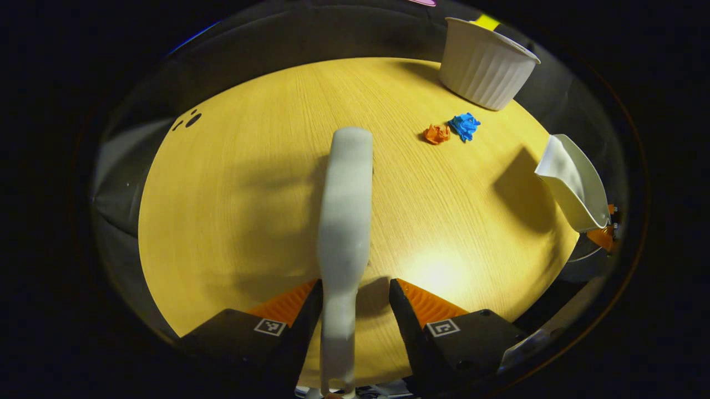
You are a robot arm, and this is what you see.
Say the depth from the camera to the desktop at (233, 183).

18.5 centimetres.

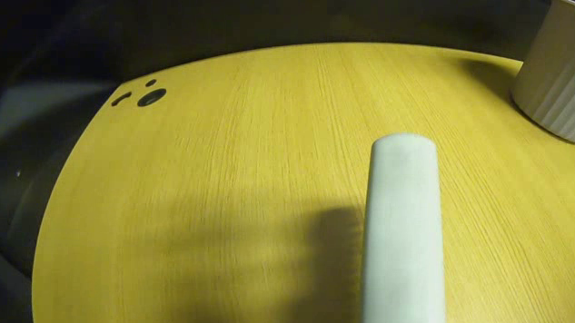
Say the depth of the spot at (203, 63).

38.5 centimetres.

